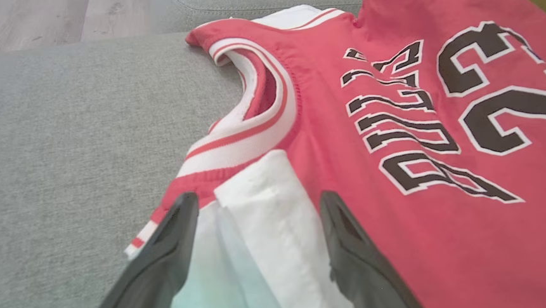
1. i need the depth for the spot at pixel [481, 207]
14.9 centimeters.
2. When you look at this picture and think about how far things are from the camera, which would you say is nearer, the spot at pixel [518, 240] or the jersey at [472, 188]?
The spot at pixel [518, 240].
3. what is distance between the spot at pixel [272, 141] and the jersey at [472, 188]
10.5 centimeters.
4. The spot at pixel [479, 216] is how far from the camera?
14.5 centimeters.
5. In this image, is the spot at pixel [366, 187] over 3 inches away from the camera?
Yes.
